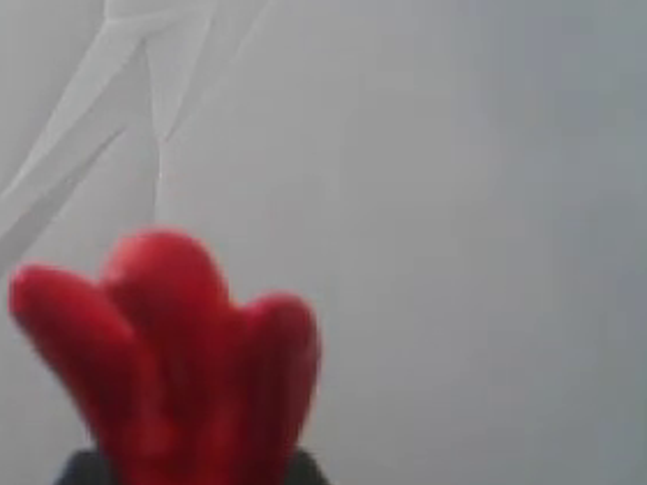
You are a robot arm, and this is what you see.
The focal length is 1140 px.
depth reading for pixel (x=225, y=40): 19.4 in
depth reading for pixel (x=424, y=19): 19.3 in
depth reading for pixel (x=40, y=160): 19.8 in
